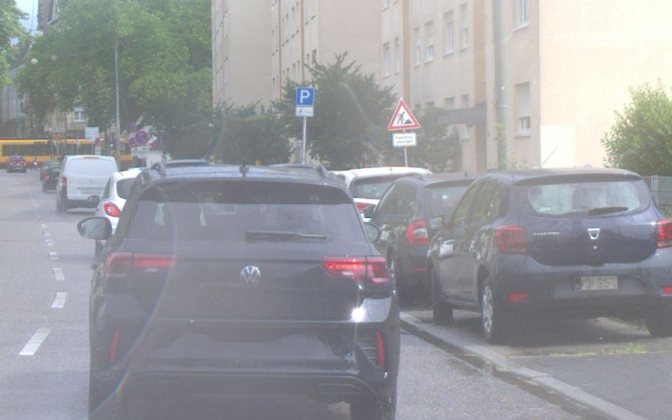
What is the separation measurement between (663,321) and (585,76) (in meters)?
35.1

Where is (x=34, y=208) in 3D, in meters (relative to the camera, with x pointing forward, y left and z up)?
(11.46, 1.59, 0.01)

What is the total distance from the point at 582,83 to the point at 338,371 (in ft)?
141

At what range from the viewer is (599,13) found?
2123 inches

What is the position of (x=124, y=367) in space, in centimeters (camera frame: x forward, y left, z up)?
(1157, 113, -83)

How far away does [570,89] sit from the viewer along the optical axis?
53972 millimetres

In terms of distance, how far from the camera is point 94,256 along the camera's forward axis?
11458 millimetres

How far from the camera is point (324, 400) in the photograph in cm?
1159

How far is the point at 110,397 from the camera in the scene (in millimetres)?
11534

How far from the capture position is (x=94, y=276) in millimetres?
11445

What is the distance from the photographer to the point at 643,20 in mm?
54021

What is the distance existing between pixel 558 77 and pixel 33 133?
43.2 m

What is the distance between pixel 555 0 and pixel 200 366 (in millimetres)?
43299

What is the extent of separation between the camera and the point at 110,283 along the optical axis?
11533 millimetres

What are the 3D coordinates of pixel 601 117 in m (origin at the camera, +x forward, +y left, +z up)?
(54.01, -6.56, 2.26)

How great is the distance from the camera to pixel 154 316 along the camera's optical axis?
1146 cm

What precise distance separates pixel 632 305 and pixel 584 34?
35.7 metres
